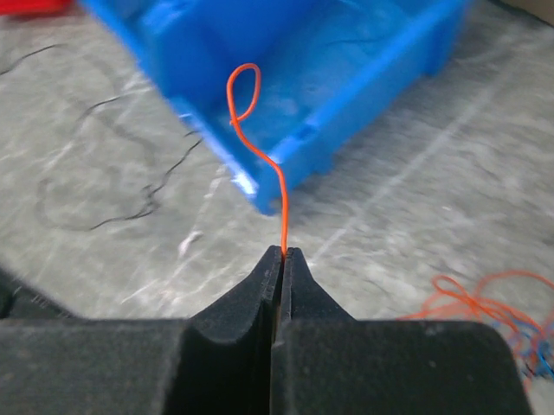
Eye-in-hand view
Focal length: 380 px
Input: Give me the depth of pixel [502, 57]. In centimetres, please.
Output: The range from the camera to pixel [502, 57] is 32.6 cm.
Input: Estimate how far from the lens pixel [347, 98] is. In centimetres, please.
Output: The camera sees pixel [347, 98] at a depth of 24.2 cm.
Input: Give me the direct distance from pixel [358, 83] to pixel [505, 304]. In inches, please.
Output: The Euclidean distance from pixel [358, 83] to pixel [505, 304] measures 8.7 in.
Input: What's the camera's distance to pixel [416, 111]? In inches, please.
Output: The distance from the camera to pixel [416, 111] is 13.4 in.
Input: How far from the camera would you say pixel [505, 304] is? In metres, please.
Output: Pixel [505, 304] sits 0.301 m from the camera.
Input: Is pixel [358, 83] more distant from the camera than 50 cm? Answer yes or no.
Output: No.
